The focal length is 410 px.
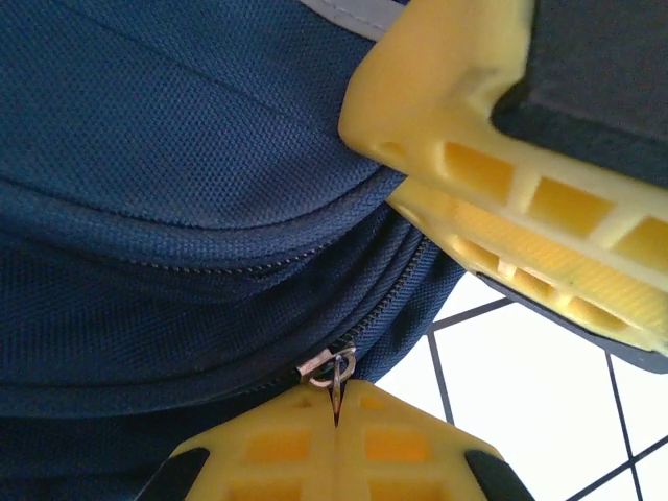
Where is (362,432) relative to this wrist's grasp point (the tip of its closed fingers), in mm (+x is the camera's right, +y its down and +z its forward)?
(4, -4, -24)

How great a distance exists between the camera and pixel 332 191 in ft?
0.247

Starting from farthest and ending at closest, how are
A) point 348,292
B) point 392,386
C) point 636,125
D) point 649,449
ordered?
1. point 649,449
2. point 392,386
3. point 348,292
4. point 636,125

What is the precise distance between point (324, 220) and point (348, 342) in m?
0.038

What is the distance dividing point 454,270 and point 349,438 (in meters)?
0.067

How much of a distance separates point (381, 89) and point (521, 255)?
0.033m

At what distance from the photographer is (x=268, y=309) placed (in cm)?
9.3

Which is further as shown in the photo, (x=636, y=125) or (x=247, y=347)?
(x=247, y=347)

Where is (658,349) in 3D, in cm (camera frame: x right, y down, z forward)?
(5.4, 1.6, 6.8)

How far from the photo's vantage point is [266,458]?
73 mm

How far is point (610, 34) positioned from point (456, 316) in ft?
0.488

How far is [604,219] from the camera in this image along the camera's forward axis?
1.75 inches

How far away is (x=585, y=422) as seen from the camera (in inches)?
7.73

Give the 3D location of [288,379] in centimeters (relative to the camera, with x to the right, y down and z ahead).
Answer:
(-1.0, 2.9, 9.3)

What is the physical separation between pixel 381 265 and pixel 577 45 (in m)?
0.070

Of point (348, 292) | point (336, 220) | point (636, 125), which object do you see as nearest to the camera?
point (636, 125)

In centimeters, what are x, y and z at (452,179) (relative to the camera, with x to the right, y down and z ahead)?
(1.7, -1.0, 5.8)

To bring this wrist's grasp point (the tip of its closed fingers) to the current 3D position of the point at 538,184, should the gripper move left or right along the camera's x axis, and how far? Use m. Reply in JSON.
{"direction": "right", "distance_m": 0.023}

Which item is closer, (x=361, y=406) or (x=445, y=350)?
(x=361, y=406)

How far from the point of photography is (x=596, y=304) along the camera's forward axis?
0.199 ft

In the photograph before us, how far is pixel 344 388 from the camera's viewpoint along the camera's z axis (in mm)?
87

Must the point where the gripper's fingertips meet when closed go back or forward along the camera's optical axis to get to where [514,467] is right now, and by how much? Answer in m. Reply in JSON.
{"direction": "forward", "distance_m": 0.085}

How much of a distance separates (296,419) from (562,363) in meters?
0.168

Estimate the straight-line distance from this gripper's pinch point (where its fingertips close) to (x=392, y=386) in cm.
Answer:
7.4

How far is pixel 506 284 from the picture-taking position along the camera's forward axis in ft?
0.293

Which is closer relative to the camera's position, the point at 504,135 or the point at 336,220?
the point at 504,135

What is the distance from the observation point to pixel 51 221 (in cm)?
5.8
